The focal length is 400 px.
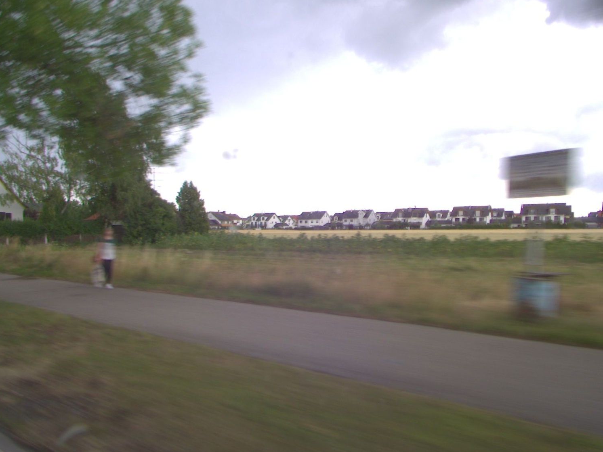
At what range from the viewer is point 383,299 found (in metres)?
7.90

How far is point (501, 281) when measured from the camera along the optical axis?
1019cm

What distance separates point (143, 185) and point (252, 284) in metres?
35.2

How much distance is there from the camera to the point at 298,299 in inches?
341

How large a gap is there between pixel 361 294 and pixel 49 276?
12.7m

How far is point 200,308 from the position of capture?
8478mm

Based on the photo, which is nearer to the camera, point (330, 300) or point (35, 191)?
point (330, 300)

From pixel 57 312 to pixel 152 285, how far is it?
3497mm

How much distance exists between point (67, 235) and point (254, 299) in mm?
38044

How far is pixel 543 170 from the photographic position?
20.5ft

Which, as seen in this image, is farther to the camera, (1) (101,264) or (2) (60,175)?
(2) (60,175)

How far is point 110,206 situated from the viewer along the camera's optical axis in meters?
43.5

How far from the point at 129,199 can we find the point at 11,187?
10.6 metres

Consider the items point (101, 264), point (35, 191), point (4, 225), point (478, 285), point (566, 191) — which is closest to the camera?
point (566, 191)

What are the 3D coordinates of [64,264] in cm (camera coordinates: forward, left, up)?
(1617, 930, -147)

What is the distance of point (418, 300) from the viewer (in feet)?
23.6

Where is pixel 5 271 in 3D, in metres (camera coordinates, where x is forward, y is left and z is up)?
(17.06, 12.16, -1.83)

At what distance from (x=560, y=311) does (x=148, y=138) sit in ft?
30.1

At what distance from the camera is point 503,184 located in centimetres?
670

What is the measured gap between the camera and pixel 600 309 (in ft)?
22.9

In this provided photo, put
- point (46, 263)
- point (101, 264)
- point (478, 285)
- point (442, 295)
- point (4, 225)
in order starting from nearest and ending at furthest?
point (442, 295) → point (478, 285) → point (101, 264) → point (46, 263) → point (4, 225)

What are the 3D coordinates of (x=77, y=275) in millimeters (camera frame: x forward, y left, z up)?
(14479, 7885, -1671)

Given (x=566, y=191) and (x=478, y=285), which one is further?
(x=478, y=285)
